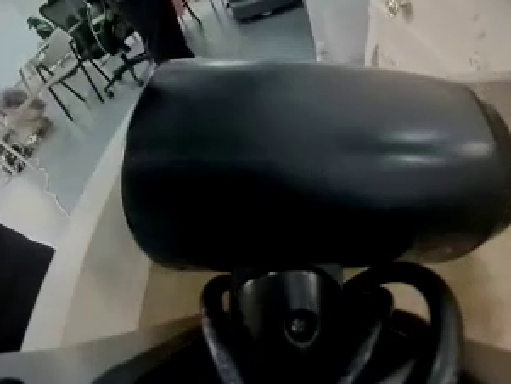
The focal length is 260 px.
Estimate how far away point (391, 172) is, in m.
0.067
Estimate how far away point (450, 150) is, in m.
0.069
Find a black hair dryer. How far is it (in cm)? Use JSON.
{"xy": [316, 162], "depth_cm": 6.6}
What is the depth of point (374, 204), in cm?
6.9
